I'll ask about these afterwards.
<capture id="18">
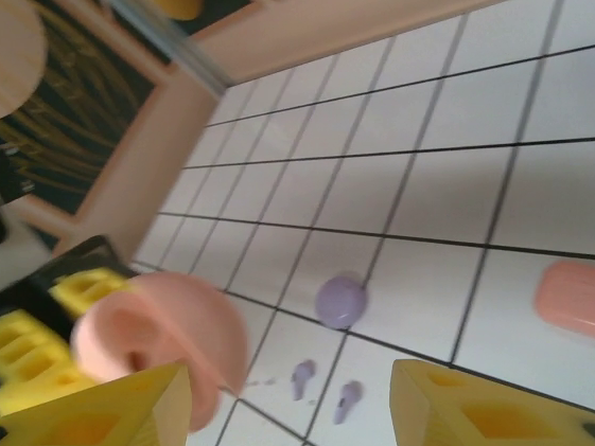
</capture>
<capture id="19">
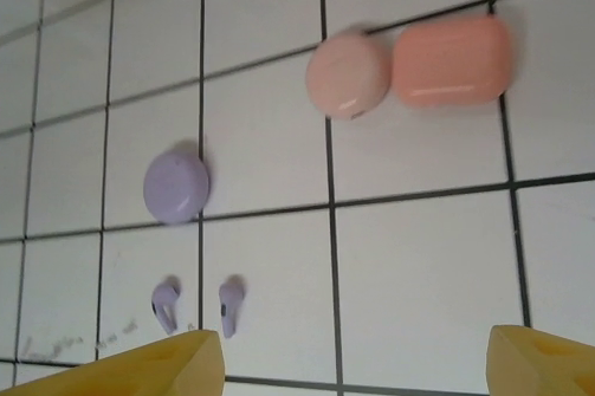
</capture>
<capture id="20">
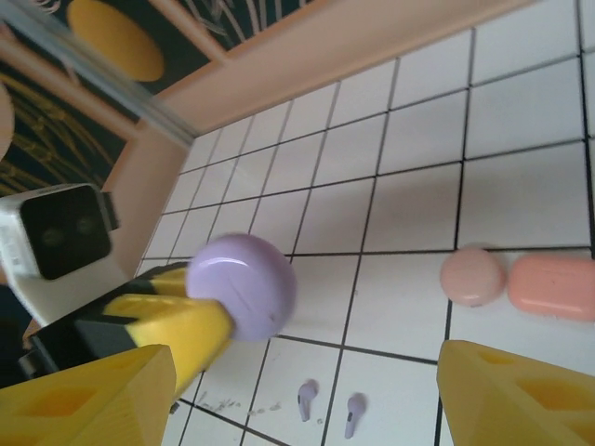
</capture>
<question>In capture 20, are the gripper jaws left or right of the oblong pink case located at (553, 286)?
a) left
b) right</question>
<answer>a) left</answer>
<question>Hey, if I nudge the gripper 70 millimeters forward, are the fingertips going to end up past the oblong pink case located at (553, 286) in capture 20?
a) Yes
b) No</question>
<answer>b) No</answer>
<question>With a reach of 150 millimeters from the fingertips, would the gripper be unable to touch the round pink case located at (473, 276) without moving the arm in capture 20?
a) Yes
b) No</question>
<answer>a) Yes</answer>
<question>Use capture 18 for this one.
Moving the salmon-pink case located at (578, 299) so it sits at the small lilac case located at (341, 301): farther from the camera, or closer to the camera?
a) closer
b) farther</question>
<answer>b) farther</answer>
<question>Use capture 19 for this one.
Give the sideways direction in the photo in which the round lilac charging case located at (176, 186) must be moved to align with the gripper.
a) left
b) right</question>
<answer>b) right</answer>
